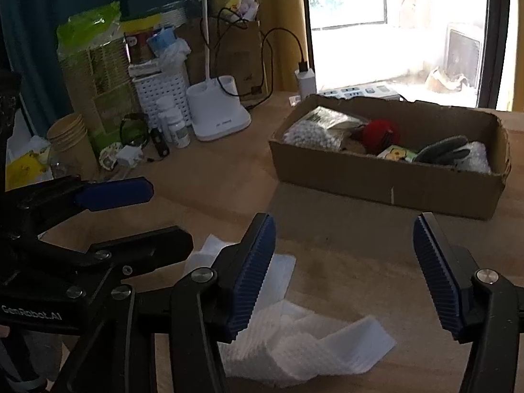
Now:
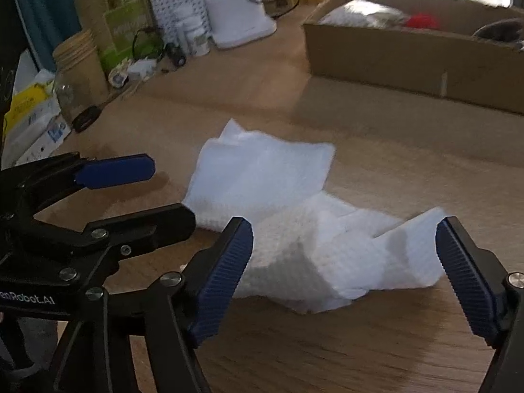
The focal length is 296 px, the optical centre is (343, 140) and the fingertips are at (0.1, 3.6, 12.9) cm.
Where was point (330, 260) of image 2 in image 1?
[287, 355]
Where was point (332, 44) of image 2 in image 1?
[295, 161]
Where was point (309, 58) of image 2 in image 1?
[276, 169]
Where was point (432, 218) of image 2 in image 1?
[366, 322]
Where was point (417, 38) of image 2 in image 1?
[367, 161]
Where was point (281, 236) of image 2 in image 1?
[252, 336]
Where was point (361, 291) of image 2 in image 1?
[311, 376]
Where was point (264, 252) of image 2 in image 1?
[240, 347]
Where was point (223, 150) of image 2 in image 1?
[205, 258]
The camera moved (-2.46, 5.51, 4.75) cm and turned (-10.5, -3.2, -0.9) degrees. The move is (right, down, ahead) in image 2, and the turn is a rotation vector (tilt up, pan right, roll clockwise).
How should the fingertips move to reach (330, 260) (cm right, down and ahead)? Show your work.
Match in image 1: (287, 355)
Lens distortion: too large to triangulate
Estimated depth ~ 13.2 cm
Right of the camera ~ -0.6 cm
Down from the camera ~ 5.7 cm
From the fingertips = (right, down, depth) - fingertips = (-0.6, 5.7, 13.2) - (0.1, 3.6, 12.9) = (-0.7, 2.1, 0.3) cm
Is that point where the fingertips would close? no
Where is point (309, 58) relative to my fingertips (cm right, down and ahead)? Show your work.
Match in image 1: (276, 169)
Lens distortion: small
Corrected for the turn = (276, 169) rotated by (10.5, 3.2, 0.9) degrees = (293, 114)
Disparity in y = 114 - 58 = 56 px
Pixels from centre = 114 - 140 = -26 px
Depth = (focal length * move down - pixels from centre * move ahead) / disparity = (296 * 5.51 - (-26) * 4.75) / 56 = (1630.96 - (-123.5)) / 56 = 1754.46 / 56 = 31.3 cm
Right of the camera ~ -3.7 cm
Down from the camera ~ -9.0 cm
From the fingertips = (right, down, depth) - fingertips = (-3.7, -9.0, 31.3) - (0.1, 3.6, 12.9) = (-3.8, -12.6, 18.4) cm
Is that point where the fingertips would close? no
